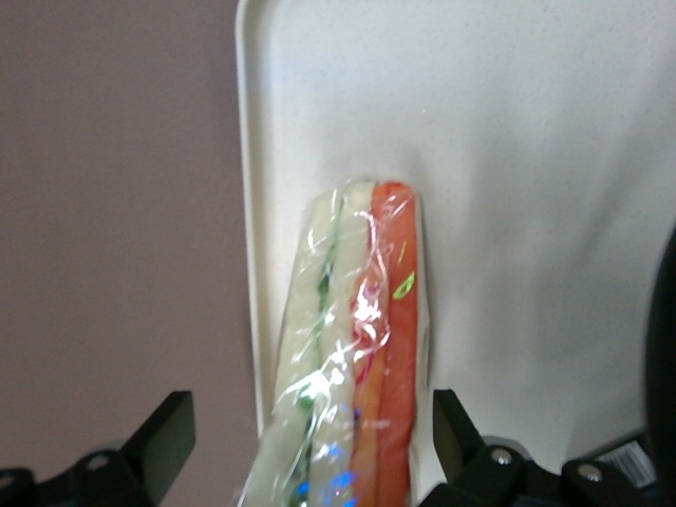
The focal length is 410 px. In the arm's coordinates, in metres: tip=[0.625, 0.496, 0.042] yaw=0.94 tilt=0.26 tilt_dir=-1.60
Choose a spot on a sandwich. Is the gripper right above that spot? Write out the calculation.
Sandwich: pixel (354, 349)
Spot straight below the gripper: (317, 393)
Offset right in the image ≈ 0.014 m
Offset up in the image ≈ 0.019 m
Image right, in the arm's axes = (cos(yaw), sin(yaw)) = (cos(0.94), sin(0.94)) = (0.590, 0.808)
Image up, in the arm's axes = (-sin(yaw), cos(yaw)) = (-0.808, 0.590)
Move = offset right × image right + offset up × image up = 0.014 × (0.590, 0.808) + 0.019 × (-0.808, 0.590) = (-0.007, 0.023) m
New position = tip + move = (0.625, 0.496) + (-0.007, 0.023) = (0.618, 0.519) m
Length of the move = √((-0.007)² + 0.023²) = 0.024 m
Lined up (within 0.02 m)? 0.024 ≥ 0.02, so no
